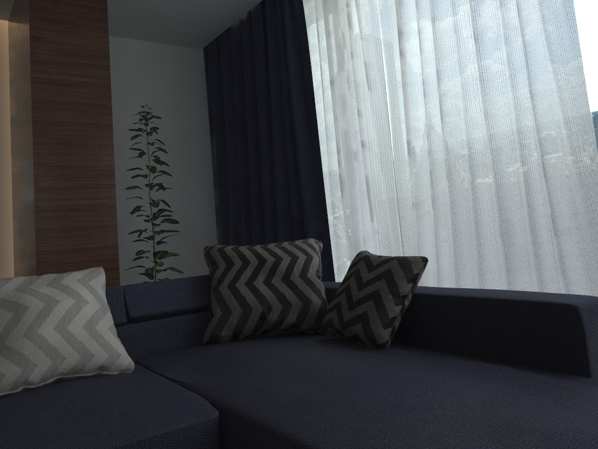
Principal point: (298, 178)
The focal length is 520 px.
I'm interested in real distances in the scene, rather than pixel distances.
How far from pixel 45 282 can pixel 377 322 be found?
49.2 inches

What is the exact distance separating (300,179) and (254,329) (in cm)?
147

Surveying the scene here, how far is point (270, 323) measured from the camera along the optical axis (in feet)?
7.41

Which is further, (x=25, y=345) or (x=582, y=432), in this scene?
(x=25, y=345)

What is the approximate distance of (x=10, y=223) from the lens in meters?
3.87

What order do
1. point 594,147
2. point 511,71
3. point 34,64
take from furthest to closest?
1. point 34,64
2. point 511,71
3. point 594,147

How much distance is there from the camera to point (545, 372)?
4.96 ft

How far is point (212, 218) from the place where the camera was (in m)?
4.69

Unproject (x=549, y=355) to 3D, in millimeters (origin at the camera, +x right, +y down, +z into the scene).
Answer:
(756, 534, 1555)

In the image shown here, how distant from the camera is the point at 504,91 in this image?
95.6 inches

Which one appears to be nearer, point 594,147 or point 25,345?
point 25,345

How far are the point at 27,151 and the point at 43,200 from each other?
1.26ft

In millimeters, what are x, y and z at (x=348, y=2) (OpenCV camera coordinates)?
(313, -1103, 3230)

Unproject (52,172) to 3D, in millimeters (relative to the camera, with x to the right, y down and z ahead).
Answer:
(-1436, -36, 3009)

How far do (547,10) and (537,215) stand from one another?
883 mm

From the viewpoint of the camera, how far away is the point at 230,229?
14.8ft

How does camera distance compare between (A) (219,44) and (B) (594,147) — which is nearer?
(B) (594,147)

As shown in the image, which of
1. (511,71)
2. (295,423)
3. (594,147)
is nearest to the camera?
(295,423)

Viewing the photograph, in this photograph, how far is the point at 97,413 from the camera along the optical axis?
4.72 ft

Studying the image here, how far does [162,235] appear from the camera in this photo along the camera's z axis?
440 cm

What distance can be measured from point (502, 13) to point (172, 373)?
2.09m

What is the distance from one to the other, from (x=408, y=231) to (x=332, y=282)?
0.62 m

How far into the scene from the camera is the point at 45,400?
157 cm
